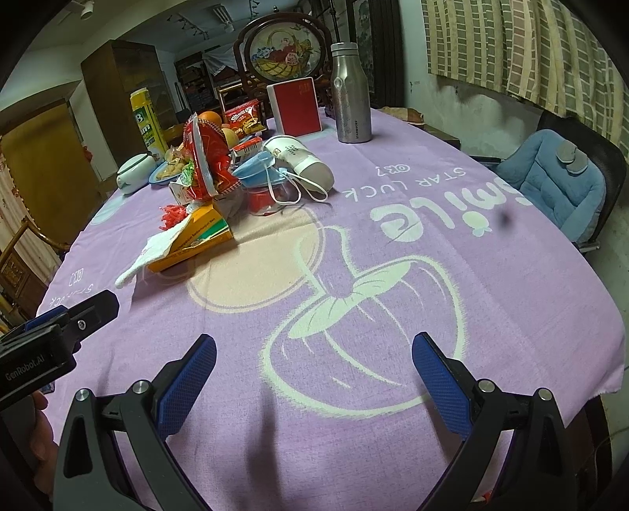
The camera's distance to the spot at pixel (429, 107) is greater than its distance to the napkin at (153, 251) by 1.001 meters.
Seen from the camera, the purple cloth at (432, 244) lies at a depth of 0.214 meters.
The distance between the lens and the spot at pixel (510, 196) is 0.236 meters.
